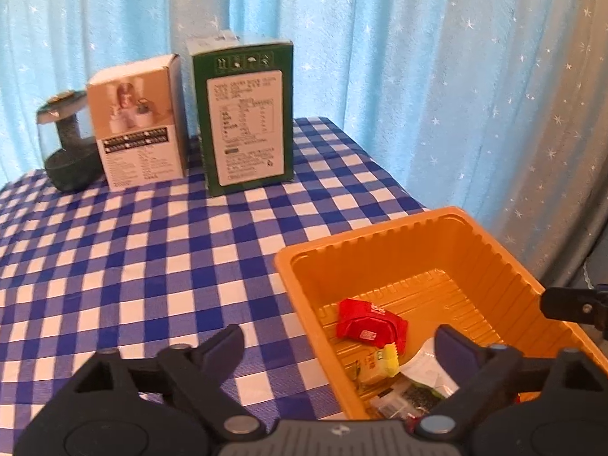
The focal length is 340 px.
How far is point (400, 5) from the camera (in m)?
0.585
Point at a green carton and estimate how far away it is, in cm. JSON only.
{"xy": [240, 76], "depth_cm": 35.5}
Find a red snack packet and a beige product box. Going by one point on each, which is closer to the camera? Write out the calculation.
Red snack packet: at (367, 323), depth ≈ 28.6 cm
Beige product box: at (136, 102), depth ≈ 38.3 cm
Depths: 28.6 < 38.3
Closer to the camera: red snack packet
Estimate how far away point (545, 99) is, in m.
0.773
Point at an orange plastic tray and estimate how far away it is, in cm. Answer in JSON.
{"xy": [432, 268], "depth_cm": 37.1}
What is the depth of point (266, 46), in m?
0.345
